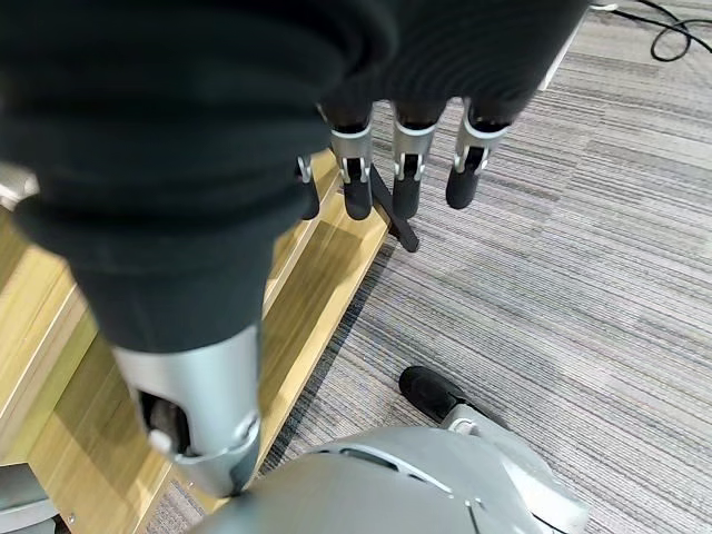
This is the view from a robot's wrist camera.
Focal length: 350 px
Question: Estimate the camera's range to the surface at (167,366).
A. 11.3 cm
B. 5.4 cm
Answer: B

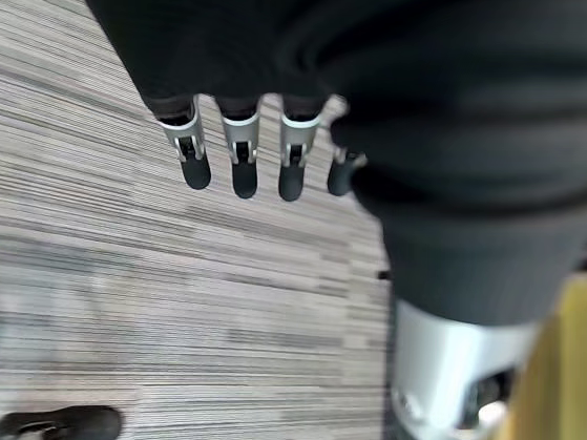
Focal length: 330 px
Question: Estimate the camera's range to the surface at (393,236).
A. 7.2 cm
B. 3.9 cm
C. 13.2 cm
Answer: A

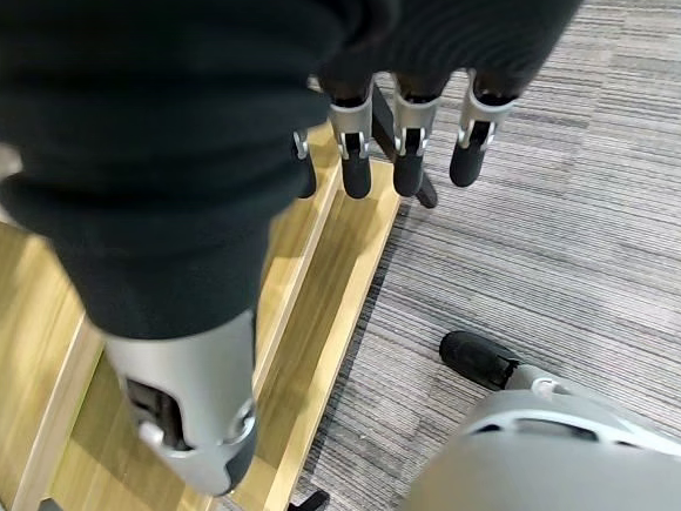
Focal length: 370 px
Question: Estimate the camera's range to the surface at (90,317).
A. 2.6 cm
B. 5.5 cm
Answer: B

